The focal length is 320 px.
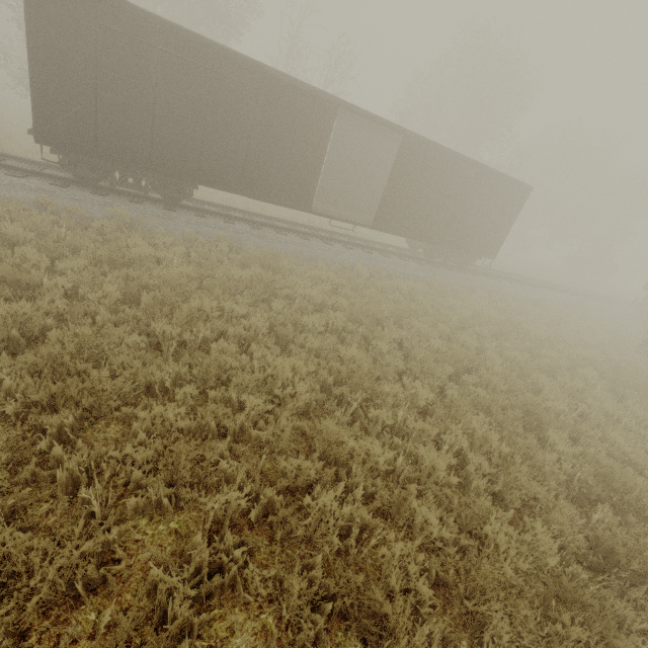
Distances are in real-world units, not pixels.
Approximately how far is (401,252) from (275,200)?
8146mm

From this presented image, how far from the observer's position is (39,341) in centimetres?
481

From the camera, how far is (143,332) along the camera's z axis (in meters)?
5.59

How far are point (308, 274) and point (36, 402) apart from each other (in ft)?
23.2

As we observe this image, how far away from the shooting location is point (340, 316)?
805 cm

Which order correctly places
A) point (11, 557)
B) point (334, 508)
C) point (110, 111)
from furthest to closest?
point (110, 111), point (334, 508), point (11, 557)

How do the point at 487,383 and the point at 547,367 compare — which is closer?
the point at 487,383

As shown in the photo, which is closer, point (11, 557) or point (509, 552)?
point (11, 557)

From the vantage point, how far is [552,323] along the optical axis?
14.6 metres

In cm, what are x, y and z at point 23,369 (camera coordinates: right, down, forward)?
(-374, 56, 404)

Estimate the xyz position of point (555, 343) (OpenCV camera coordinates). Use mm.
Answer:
(8379, 715, 11734)

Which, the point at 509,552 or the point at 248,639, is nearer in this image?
the point at 248,639

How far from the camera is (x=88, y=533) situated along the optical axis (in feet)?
9.53

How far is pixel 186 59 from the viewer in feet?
28.5

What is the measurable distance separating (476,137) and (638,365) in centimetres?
2316

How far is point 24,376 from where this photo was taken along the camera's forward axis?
3.69m

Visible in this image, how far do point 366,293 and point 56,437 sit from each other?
8.56m

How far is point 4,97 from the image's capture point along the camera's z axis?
92.4ft

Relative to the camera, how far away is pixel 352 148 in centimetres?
1476

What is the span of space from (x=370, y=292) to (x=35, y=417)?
27.9 feet

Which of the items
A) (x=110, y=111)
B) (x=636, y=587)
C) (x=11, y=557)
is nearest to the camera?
(x=11, y=557)
